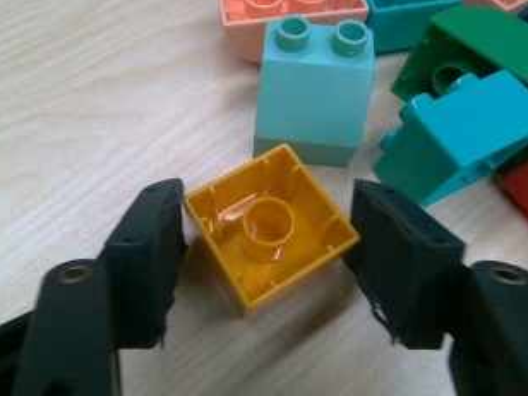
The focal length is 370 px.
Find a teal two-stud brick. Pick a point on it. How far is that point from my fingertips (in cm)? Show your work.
Where the fingertips would meet: at (267, 215), depth: about 11.4 cm
Teal two-stud brick: at (318, 57), depth: about 10.4 cm
Forward = object depth - fingertip depth = 10.4 - 11.4 = -1.0 cm
Right of the fingertips: about 1.3 cm
Down from the fingertips: about -4.5 cm
Straight-line distance = sqrt(forward^2 + right^2 + down^2) = sqrt((-1.0)^2 + 1.3^2 + (-4.5)^2) = 4.8 cm
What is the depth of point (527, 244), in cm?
11.0
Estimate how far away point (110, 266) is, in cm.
6.6
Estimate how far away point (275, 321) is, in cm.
10.2
